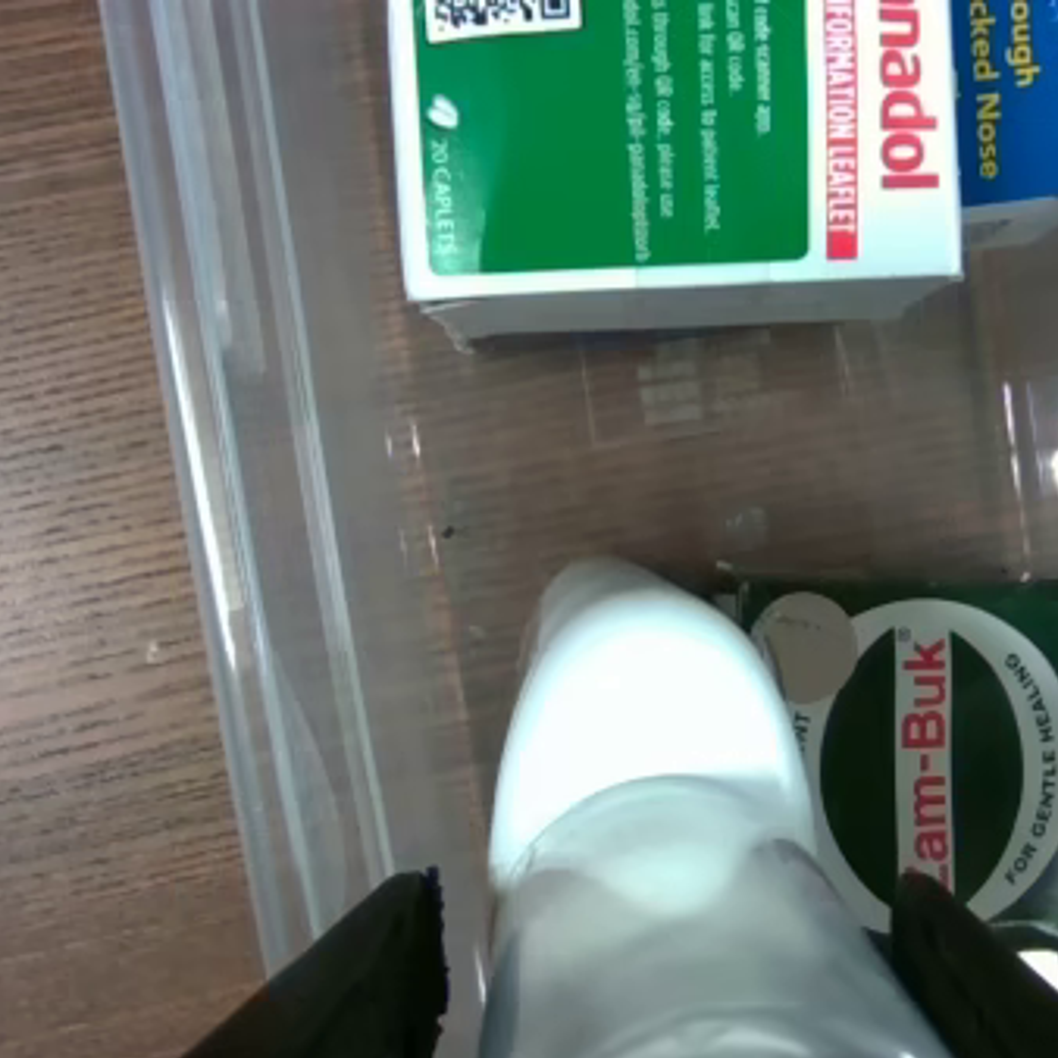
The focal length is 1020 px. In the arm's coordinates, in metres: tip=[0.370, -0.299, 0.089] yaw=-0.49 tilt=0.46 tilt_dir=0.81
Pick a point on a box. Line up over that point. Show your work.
Box: at (680, 154)
Spot straight below the gripper: (662, 926)
Offset right in the picture ≈ 0.000 m
Offset up in the picture ≈ 0.069 m
Picture right, in the arm's axes = (cos(yaw), sin(yaw)) = (cos(-0.49), sin(-0.49)) = (0.882, -0.471)
Picture up, in the arm's axes = (-sin(yaw), cos(yaw)) = (0.471, 0.882)
Move = offset right × picture right + offset up × picture up = 0.000 × (0.882, -0.471) + 0.069 × (0.471, 0.882) = (0.032, 0.061) m
Goal = tip + move = (0.370, -0.299) + (0.032, 0.061) = (0.402, -0.238) m
Length of the move = √(0.032² + 0.061²) = 0.069 m
Already lined up (within 0.02 m)? 0.069 ≥ 0.02, so no
